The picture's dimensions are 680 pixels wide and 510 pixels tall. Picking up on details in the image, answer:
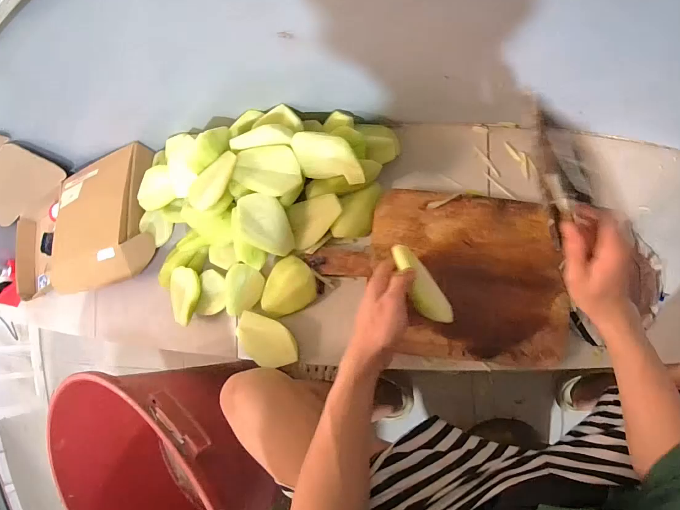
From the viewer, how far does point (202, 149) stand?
0.527 meters

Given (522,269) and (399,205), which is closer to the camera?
(522,269)

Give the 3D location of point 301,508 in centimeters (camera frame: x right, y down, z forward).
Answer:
(-5.6, 25.5, 32.5)

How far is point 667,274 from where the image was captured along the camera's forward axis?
0.434 metres

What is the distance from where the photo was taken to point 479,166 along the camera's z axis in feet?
1.783

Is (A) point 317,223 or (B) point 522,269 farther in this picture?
(A) point 317,223

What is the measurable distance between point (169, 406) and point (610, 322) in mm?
533

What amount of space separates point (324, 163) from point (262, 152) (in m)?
0.096

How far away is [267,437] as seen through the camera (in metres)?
0.392

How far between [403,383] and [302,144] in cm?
59.1

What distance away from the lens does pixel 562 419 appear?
71.9cm

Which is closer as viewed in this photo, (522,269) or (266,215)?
(522,269)

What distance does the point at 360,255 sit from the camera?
0.543m

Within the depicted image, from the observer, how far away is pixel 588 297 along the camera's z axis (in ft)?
1.010

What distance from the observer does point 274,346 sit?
0.542m

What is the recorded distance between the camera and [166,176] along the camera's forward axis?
23.82 inches

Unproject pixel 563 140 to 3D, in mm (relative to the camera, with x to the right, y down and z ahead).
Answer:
(169, -95, 249)

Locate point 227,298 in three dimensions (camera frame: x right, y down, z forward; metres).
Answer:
(-0.181, 0.064, 0.577)

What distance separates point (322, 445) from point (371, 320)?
140 millimetres

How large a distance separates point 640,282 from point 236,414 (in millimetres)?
606

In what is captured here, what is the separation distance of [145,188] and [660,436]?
0.844m
